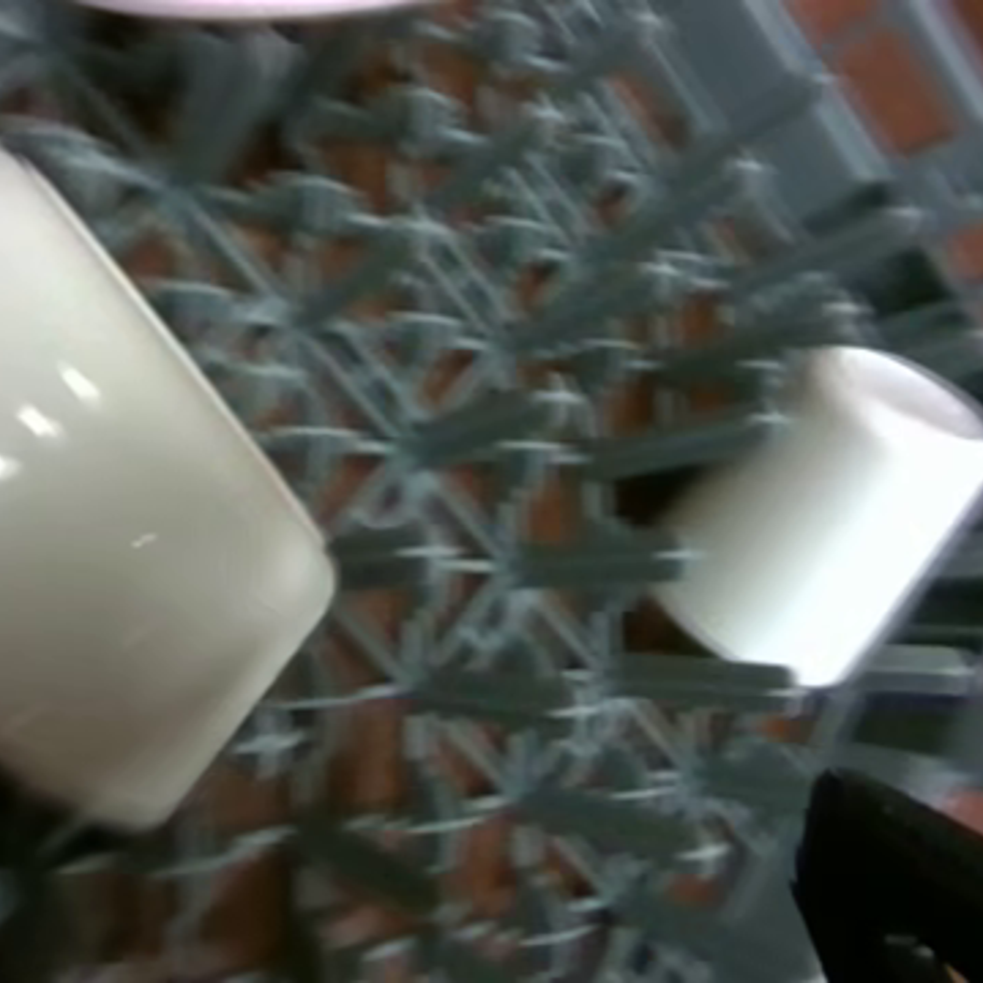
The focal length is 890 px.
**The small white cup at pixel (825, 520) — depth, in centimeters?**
23.7 cm

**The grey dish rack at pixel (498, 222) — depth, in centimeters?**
30.0 cm

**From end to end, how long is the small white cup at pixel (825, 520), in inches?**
3.9 in

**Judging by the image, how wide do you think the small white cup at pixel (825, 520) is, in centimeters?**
5.7 cm

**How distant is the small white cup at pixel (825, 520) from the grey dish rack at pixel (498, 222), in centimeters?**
14.1 cm

